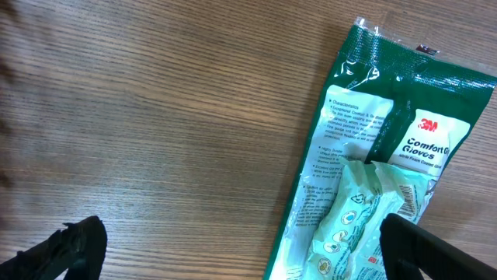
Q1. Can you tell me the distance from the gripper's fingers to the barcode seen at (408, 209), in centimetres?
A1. Approximately 14.9 centimetres.

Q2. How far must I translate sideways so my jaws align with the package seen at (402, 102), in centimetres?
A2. I'd say 11.4 centimetres to the right.

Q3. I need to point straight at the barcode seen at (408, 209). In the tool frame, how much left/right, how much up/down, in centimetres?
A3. It's 11.8 centimetres to the right and 5.5 centimetres down in the gripper's frame.

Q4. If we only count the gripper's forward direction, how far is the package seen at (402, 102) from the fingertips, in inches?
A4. I'd say 4.3 inches.

